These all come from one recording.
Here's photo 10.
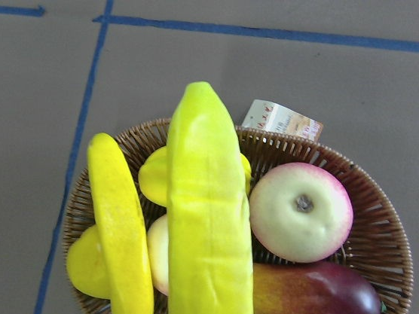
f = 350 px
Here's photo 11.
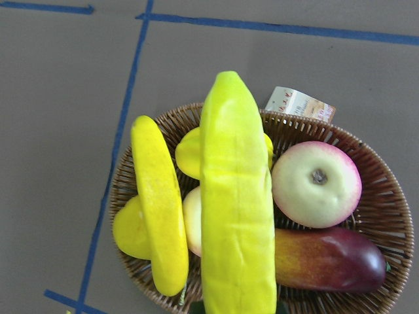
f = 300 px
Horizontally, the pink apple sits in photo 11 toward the right.
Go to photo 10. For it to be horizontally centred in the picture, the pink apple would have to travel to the left.
